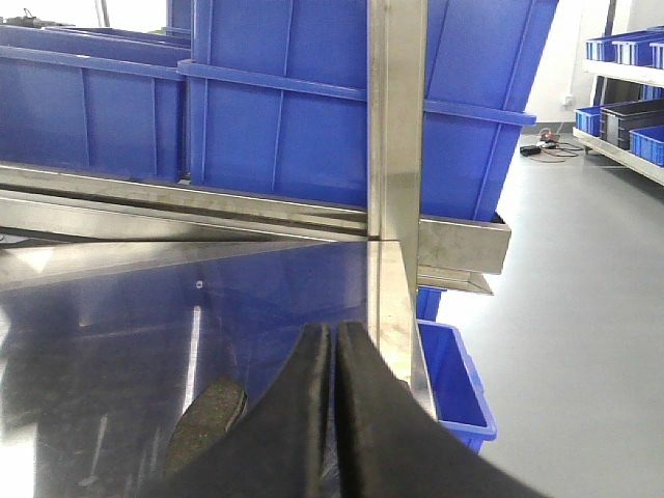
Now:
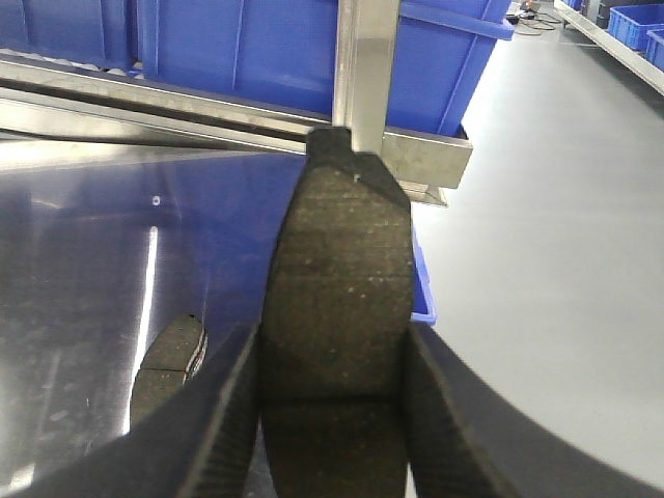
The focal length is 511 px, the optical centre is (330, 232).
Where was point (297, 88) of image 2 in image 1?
[332, 186]
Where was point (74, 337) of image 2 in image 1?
[110, 406]
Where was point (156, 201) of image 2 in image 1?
[199, 285]
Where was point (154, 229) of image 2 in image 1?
[197, 308]
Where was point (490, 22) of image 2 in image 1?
[512, 112]
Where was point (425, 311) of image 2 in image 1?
[483, 423]
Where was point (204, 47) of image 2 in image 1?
[246, 154]
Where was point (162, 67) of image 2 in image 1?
[208, 176]
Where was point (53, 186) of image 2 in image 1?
[101, 278]
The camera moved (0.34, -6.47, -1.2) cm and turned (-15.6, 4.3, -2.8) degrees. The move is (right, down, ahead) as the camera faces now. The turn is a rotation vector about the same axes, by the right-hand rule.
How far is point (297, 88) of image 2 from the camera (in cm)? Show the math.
Match in image 1: (332, 186)
Lens distortion: small
Corrected for the turn = (332, 186) rotated by (15.6, -4.3, 2.8) degrees = (298, 37)
Shift in y = 37 - 88 = -51 px
Pixels from centre = 37 - 232 = -195 px
Depth = (focal length * move down - pixels from centre * move ahead) / shift = (511 * (-6.47) - (-195) * (-1.2)) / (-51) = (-3306.17 - 234) / (-51) = -3540.17 / (-51) = 69.4 cm
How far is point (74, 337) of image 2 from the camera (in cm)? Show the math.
Match in image 1: (110, 406)
Lens distortion: small
Corrected for the turn = (110, 406) rotated by (15.6, -4.3, 2.8) degrees = (71, 253)
Shift in y = 253 - 337 = -84 px
Pixels from centre = 253 - 232 = 21 px
Depth = (focal length * move down - pixels from centre * move ahead) / shift = (511 * (-6.47) - 21 * (-1.2)) / (-84) = (-3306.17 - (-25.2)) / (-84) = -3280.97 / (-84) = 39.1 cm
